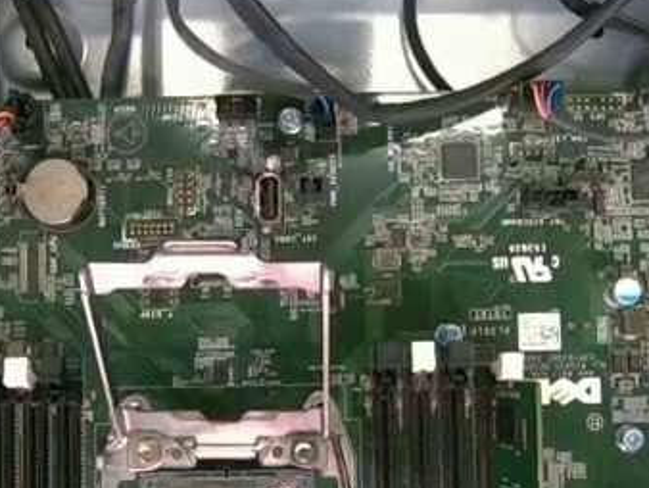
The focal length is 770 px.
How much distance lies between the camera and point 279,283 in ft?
0.744

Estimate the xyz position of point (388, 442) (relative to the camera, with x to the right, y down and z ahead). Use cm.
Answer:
(1.9, 5.8, 21.9)

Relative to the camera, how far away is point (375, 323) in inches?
9.00

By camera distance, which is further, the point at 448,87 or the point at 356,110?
the point at 448,87

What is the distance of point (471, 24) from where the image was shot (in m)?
0.257

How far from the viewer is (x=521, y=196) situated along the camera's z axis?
0.234 m

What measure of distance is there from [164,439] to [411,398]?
73 mm

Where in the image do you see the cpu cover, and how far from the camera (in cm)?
(208, 262), 22.8 cm

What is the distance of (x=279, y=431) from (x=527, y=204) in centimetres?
10.1

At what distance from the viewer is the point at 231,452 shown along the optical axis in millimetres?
216

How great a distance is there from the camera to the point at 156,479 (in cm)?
21.7

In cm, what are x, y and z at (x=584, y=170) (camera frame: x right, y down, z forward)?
(8.0, -2.2, 23.6)

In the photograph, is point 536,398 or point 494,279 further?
point 494,279

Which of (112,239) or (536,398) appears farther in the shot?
(112,239)

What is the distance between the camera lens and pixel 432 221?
23.4 cm

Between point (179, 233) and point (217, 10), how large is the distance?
78 mm

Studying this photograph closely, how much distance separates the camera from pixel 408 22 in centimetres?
24.8

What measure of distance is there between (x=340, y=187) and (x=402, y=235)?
2.4 cm
